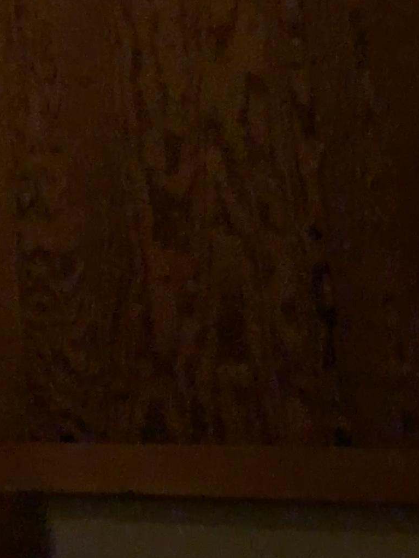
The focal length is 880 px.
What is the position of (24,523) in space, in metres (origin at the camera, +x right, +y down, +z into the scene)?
(-0.38, 0.50, 1.88)

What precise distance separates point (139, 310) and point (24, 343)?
261mm

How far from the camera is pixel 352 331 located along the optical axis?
1610 mm

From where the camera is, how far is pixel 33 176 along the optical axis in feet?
5.77

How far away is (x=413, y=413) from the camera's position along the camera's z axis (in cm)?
160

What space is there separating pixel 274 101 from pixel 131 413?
670 millimetres

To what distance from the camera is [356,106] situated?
1553 mm

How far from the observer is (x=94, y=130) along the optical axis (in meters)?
1.71

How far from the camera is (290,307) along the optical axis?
1639 mm

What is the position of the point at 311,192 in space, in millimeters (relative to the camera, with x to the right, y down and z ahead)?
(187, -159, 1599)

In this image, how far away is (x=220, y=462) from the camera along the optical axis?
5.64ft

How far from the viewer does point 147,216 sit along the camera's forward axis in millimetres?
1700

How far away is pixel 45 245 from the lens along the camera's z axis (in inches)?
69.7

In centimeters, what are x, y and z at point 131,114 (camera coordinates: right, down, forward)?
(-15, -32, 168)
